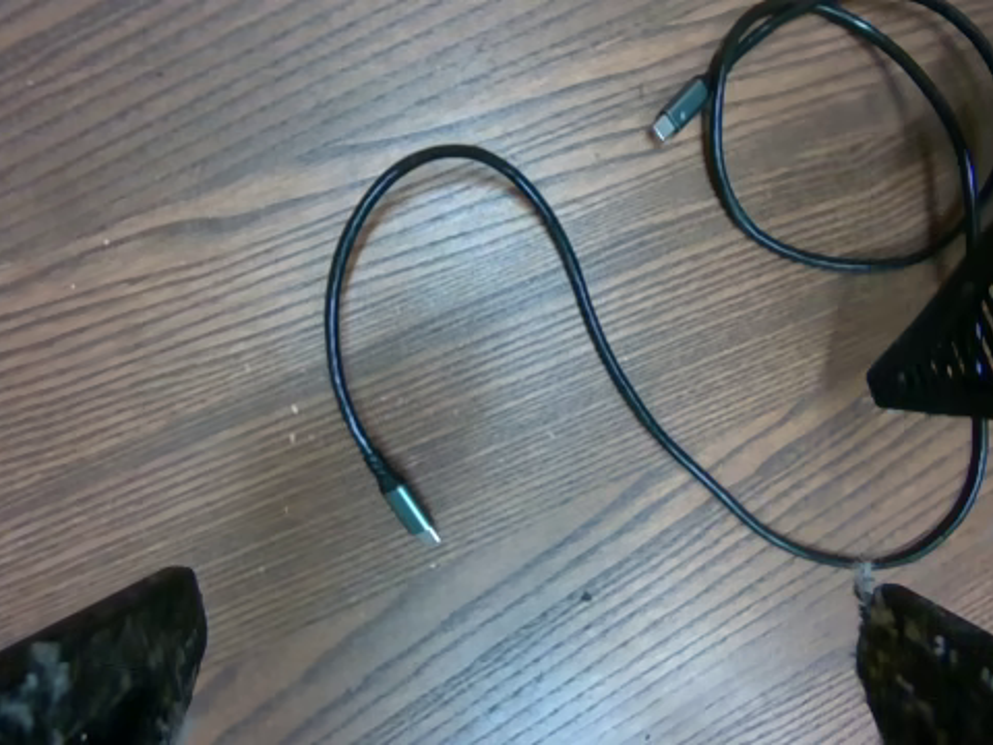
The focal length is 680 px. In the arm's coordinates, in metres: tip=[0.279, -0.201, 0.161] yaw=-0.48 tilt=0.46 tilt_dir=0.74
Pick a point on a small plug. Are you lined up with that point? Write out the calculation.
Small plug: at (685, 106)
Spot straight below the gripper: (465, 448)
Offset right in the image ≈ 0.085 m
Offset up in the image ≈ 0.136 m
Image right, in the arm's axes = (cos(yaw), sin(yaw)) = (cos(-0.48), sin(-0.48)) = (0.887, -0.462)
Image up, in the arm's axes = (-sin(yaw), cos(yaw)) = (0.462, 0.887)
Move = offset right × image right + offset up × image up = 0.085 × (0.887, -0.462) + 0.136 × (0.462, 0.887) = (0.138, 0.081) m
New position = tip + move = (0.279, -0.201) + (0.138, 0.081) = (0.417, -0.120) m
Length of the move = √(0.138² + 0.081²) = 0.160 m
Lined up (within 0.02 m)? 0.160 ≥ 0.02, so no
